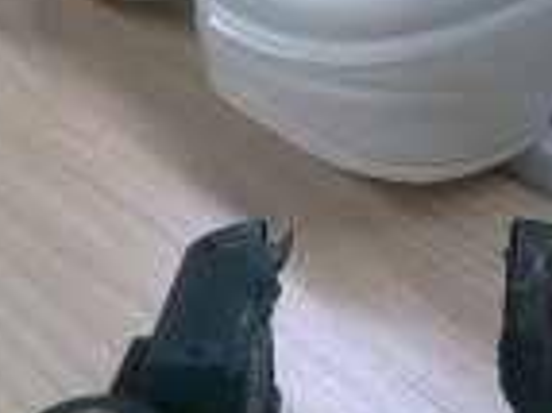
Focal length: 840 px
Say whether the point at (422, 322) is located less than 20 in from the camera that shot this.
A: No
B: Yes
B
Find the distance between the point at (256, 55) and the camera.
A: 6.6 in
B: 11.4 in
A
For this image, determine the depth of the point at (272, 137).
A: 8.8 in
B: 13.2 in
A
